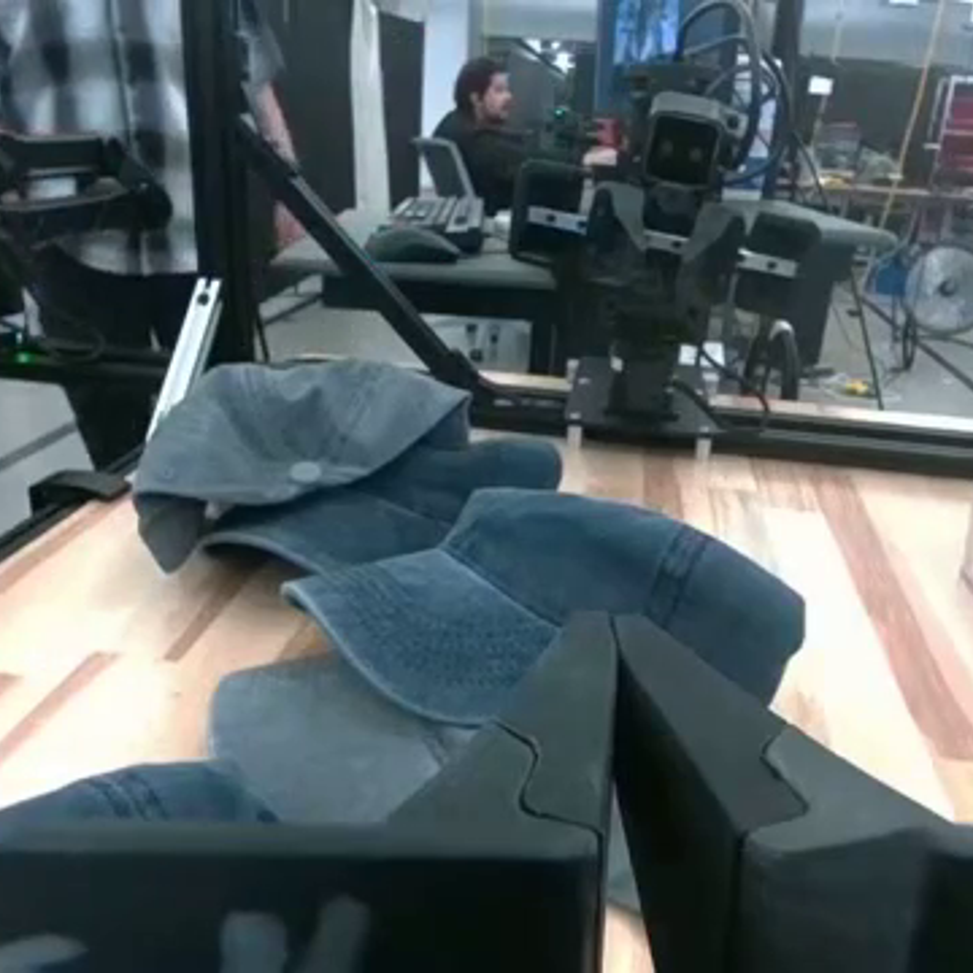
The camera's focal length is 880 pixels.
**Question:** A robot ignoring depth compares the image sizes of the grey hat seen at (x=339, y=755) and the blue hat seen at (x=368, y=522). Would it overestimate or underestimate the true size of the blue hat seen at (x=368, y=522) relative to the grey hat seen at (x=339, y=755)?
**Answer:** underestimate

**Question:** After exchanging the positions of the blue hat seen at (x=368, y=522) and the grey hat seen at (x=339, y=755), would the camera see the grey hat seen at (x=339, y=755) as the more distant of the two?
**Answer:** yes

